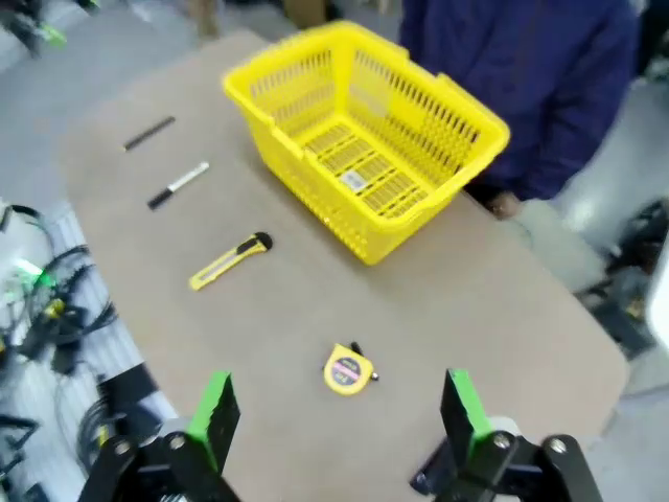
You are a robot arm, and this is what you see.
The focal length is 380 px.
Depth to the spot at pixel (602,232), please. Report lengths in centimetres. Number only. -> 171.6
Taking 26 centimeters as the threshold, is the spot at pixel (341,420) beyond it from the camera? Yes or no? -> Yes
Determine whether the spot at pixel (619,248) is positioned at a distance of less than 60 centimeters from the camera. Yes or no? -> No
